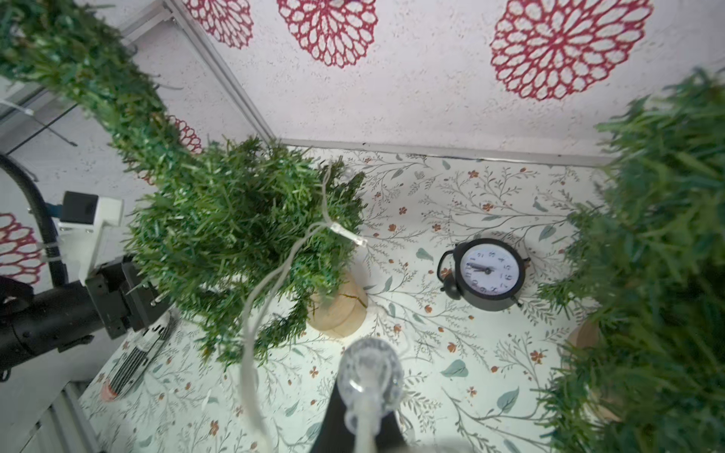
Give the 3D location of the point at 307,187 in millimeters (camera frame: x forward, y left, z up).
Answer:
(213, 43, 27)

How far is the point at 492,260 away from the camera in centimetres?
35.9

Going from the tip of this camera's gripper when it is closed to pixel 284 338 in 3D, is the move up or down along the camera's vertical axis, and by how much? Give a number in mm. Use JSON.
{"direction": "down", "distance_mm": 55}

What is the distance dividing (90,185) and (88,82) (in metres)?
0.569

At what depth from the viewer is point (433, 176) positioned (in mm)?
512

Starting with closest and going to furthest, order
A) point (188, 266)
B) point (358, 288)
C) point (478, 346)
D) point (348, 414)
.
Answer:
point (348, 414), point (188, 266), point (478, 346), point (358, 288)

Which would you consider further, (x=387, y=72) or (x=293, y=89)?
(x=293, y=89)

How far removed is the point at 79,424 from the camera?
0.483 m

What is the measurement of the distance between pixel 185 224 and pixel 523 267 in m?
0.380

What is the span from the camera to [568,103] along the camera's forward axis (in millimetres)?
405

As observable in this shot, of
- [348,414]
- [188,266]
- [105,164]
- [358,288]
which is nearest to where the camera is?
[348,414]

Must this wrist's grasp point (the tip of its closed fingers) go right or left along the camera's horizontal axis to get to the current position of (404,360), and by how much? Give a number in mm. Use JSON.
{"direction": "right", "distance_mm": 63}

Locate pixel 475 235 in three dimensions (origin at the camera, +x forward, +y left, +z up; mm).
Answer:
(414, -191, -21)

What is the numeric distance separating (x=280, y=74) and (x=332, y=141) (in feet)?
0.649

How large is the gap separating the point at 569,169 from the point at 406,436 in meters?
0.451

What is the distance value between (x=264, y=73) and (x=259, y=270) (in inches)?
23.14

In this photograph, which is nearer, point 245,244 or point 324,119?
point 245,244

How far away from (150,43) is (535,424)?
92.6 centimetres

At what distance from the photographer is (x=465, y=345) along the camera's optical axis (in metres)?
0.339

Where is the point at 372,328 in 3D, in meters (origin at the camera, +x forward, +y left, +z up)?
(0.394, -0.021, -0.156)

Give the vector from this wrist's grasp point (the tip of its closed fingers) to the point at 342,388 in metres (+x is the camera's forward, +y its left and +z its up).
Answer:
(-0.022, 0.005, 0.006)

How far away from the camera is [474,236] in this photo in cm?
41.5

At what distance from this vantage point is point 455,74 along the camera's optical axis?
446mm

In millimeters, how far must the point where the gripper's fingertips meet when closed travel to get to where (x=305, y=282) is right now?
136

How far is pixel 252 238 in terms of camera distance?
0.740ft

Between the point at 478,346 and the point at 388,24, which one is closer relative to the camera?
the point at 478,346

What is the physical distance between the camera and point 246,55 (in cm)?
62.4
